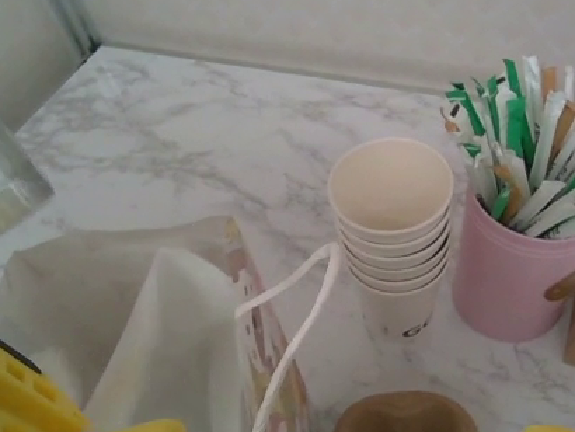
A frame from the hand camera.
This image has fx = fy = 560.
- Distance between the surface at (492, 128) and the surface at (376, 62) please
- Best guess: 39.9 cm.
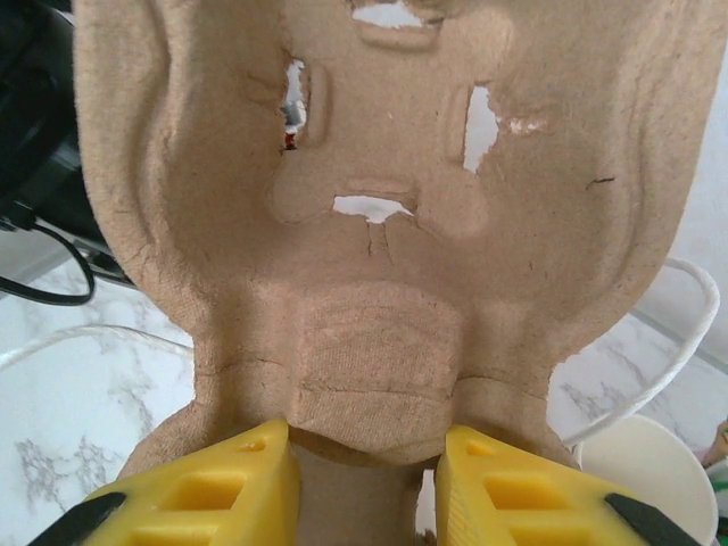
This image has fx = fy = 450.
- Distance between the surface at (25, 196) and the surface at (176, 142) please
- Best guess: 8.2 cm.
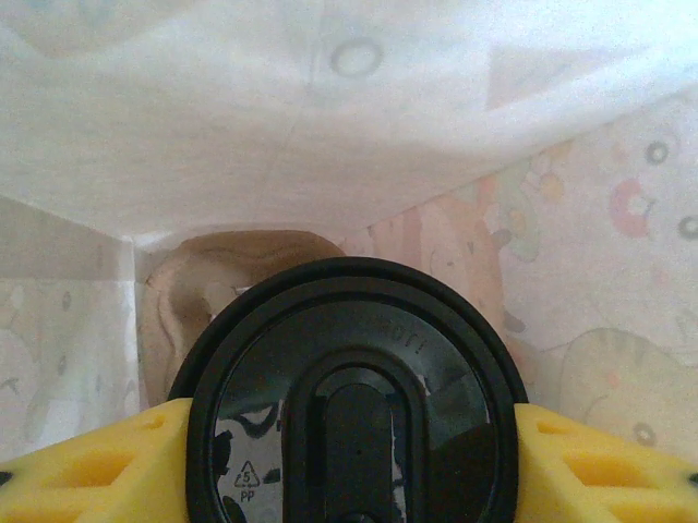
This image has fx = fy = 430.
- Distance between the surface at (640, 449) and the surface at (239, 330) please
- Best guess: 7.5 cm.
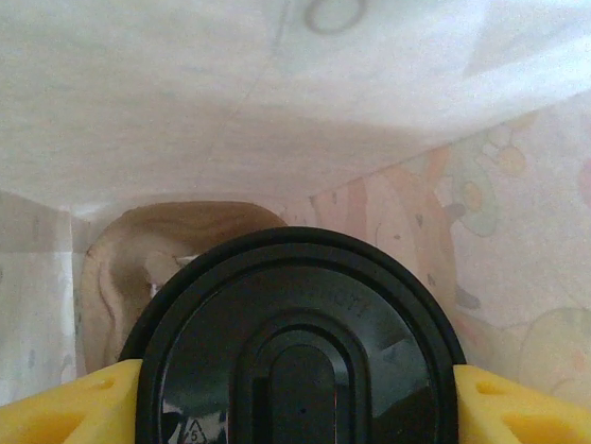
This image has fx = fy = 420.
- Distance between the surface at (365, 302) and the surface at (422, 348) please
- Best guess: 1.5 cm.
